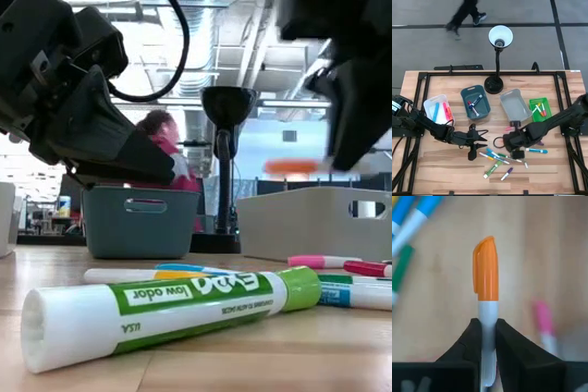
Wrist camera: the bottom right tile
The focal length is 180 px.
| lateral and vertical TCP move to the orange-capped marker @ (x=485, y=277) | 0.1 inches left / 1.2 inches up |
